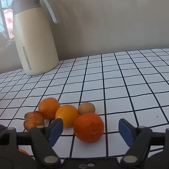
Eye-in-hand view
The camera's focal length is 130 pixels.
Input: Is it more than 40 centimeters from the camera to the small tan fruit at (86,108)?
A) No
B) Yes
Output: A)
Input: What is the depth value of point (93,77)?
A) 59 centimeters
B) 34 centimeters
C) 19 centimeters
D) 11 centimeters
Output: B)
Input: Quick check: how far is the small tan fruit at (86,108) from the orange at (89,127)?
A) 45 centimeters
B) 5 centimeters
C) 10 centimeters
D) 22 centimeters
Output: B)
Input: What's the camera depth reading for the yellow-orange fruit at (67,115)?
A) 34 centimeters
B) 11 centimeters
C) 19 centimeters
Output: C)
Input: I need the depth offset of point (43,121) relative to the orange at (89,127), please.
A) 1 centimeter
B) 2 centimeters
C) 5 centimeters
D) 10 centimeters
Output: C)
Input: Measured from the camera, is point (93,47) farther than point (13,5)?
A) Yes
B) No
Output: A)
